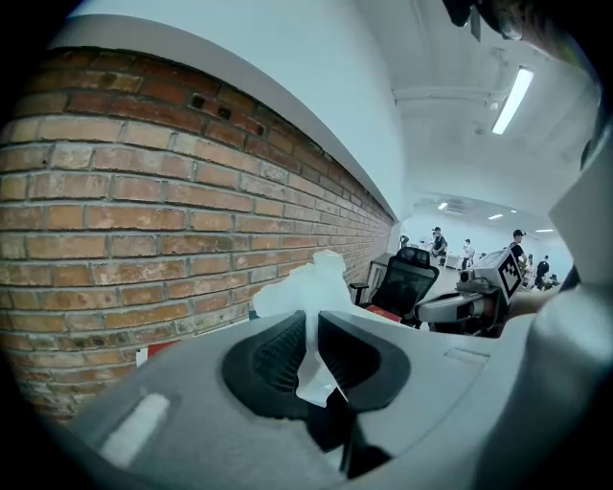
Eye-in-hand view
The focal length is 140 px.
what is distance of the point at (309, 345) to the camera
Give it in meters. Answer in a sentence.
The range from the camera to the point at (309, 345) is 0.099 m.
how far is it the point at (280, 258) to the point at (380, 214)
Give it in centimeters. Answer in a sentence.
Between the point at (280, 258) and the point at (380, 214), the distance is 160.8 cm.
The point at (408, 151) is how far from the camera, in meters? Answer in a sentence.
From the viewpoint of this photo, the point at (408, 151) is 2.303 m away.
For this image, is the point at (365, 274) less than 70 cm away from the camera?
No
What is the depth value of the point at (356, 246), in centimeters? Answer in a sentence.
The distance from the camera to the point at (356, 246) is 119.4 cm.
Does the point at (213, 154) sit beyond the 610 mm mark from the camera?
No
